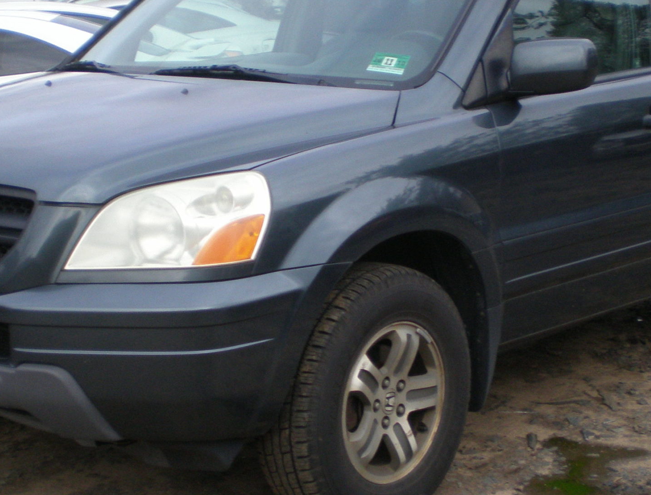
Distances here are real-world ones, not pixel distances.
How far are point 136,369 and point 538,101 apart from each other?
1.65 meters

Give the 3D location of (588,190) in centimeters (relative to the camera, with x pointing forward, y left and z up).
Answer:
(372, -89, 19)

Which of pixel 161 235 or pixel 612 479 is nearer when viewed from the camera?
pixel 161 235

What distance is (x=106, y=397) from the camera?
2.71m

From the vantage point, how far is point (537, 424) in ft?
13.5

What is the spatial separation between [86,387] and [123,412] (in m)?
0.11

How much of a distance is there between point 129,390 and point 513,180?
1.42 metres

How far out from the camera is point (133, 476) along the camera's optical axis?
367 centimetres

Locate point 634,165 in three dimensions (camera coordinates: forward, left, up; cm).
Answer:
(389, -109, 29)

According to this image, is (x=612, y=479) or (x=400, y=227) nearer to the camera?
(x=400, y=227)

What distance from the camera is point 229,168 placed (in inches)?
110

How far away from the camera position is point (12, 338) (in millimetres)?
2712

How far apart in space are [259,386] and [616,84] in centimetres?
188

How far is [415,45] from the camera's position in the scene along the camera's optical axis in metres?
3.44

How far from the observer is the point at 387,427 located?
316 cm

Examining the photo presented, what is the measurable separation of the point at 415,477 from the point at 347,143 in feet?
3.32

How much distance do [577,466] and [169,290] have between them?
1743 mm

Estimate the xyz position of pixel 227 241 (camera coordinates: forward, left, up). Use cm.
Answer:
(270, 24, 1)

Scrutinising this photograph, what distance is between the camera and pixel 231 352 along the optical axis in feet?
8.81

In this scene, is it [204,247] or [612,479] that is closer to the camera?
[204,247]

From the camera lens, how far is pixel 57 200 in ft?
8.93
